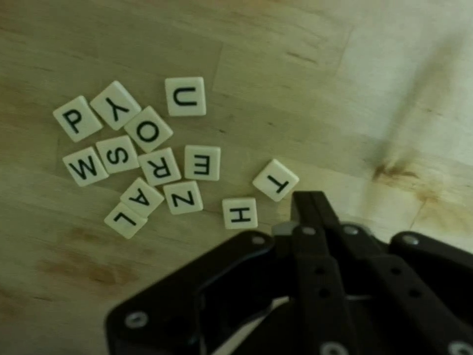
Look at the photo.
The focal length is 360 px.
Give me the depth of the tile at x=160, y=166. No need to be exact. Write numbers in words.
Nineteen centimetres
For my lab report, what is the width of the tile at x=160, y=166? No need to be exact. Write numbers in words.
Two centimetres
